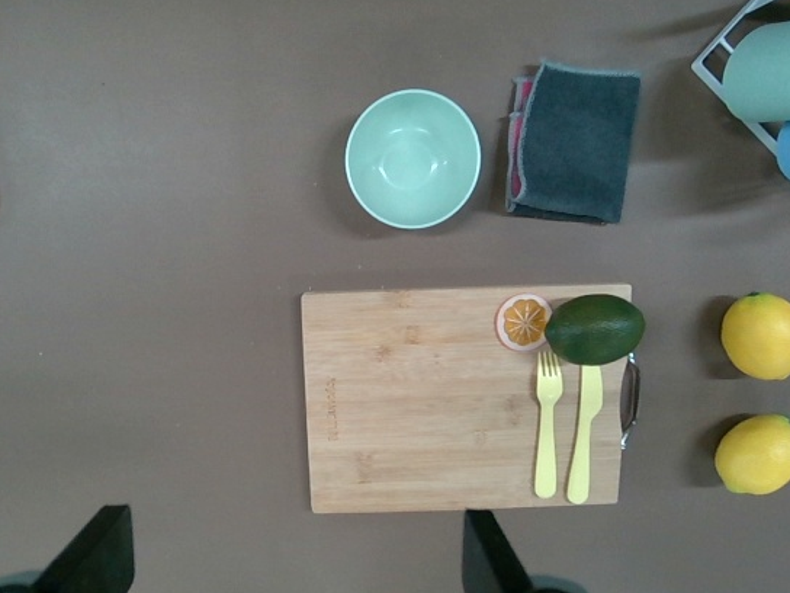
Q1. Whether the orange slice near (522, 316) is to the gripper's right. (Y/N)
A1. Y

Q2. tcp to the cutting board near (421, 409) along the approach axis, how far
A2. 411 mm

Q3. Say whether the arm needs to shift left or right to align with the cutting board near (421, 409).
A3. right

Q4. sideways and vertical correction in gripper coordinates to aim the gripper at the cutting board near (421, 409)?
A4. right: 99 mm / down: 83 mm

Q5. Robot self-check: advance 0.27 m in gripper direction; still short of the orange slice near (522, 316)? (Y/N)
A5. Y

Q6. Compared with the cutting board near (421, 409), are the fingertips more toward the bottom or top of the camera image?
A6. bottom

